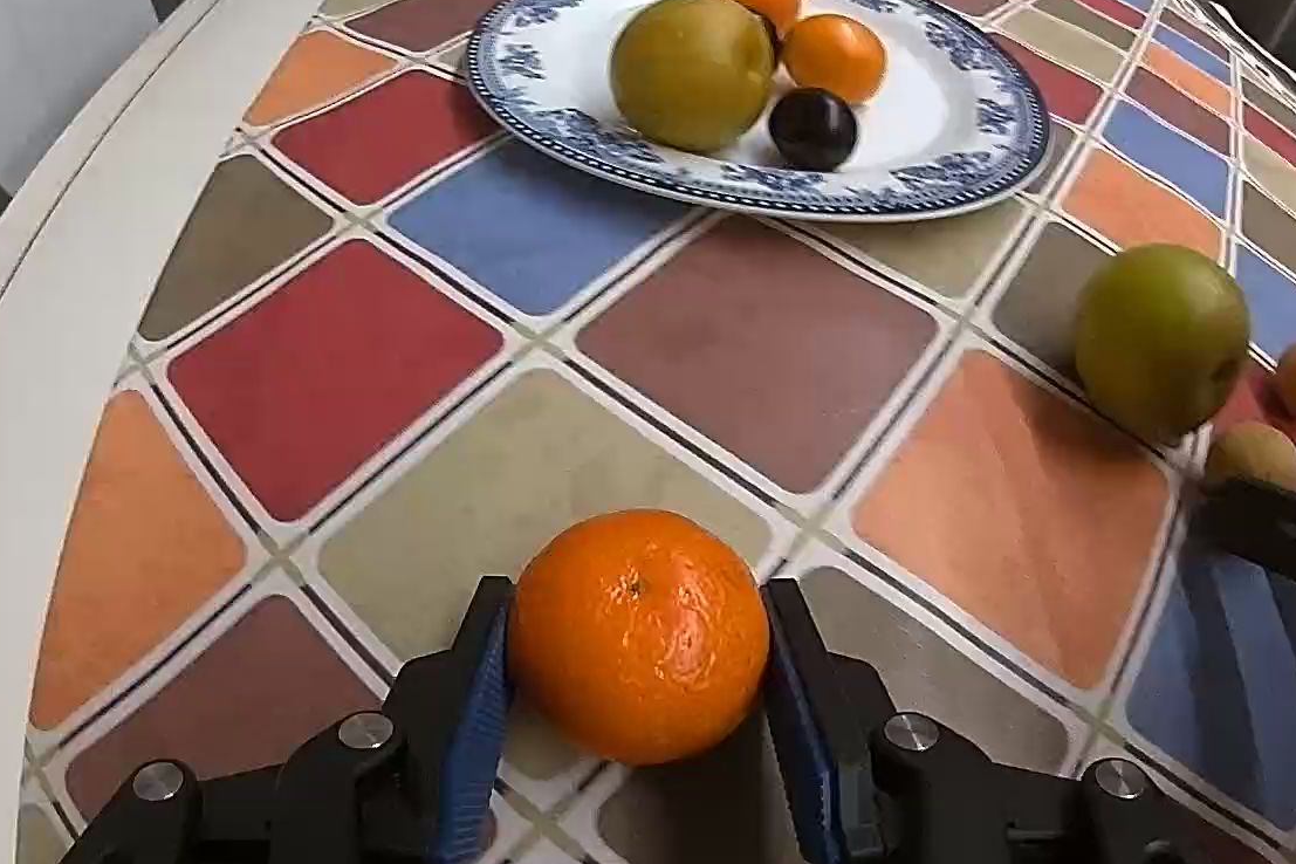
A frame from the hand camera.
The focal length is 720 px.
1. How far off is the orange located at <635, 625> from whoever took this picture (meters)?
0.092 meters, roughly.
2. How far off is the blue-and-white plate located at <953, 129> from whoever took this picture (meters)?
0.221 meters, roughly.
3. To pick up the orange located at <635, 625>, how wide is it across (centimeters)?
About 3.7 centimeters.
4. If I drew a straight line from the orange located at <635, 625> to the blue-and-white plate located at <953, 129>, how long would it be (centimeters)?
Straight line: 21.3 centimeters.
